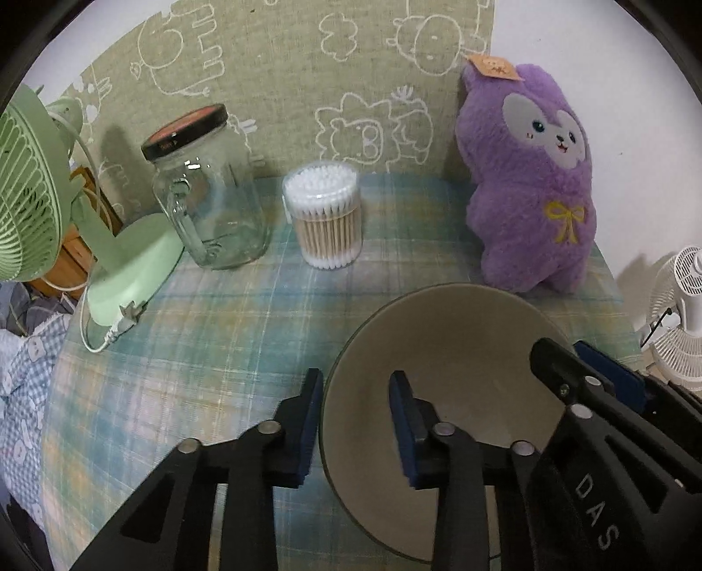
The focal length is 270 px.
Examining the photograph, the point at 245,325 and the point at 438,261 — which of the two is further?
the point at 438,261

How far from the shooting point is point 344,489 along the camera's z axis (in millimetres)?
83

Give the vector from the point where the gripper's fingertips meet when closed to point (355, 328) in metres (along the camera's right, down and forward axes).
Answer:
(0.001, -0.019, 0.065)

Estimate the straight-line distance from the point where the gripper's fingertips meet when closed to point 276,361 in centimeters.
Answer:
7.8

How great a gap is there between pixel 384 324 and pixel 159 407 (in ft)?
0.628

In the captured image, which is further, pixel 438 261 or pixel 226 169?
pixel 438 261

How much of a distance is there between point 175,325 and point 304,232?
14.5 cm

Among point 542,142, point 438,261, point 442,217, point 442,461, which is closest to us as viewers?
point 442,461

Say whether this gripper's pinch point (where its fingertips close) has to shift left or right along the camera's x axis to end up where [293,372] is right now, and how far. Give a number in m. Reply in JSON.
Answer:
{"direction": "left", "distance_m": 0.041}

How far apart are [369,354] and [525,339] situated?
3.31 inches

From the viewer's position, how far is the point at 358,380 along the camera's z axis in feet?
0.373

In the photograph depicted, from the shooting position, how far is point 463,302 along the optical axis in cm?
12.8

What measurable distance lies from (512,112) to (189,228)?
0.264 m

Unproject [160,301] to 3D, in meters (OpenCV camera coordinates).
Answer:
(-0.194, -0.004, 0.222)

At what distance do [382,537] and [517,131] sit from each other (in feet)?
0.822

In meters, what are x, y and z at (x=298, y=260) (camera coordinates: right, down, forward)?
(-0.049, -0.041, 0.235)

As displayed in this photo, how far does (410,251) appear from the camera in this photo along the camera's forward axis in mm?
232

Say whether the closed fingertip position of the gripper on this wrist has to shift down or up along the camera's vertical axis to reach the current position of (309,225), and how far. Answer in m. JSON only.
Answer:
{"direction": "up", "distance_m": 0.094}

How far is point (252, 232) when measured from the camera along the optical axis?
21.8cm

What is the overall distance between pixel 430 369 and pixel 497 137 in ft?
0.570

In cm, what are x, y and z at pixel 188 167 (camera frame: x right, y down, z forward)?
(-11.3, -9.5, 14.2)

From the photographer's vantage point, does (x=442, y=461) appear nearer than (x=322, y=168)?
Yes

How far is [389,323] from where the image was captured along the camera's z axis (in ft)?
0.399

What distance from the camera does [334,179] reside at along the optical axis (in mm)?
178

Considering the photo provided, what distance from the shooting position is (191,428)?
157 millimetres

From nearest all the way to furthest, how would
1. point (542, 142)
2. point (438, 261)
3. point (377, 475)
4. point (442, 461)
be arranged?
point (442, 461)
point (377, 475)
point (542, 142)
point (438, 261)

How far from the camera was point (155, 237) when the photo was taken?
0.248 metres
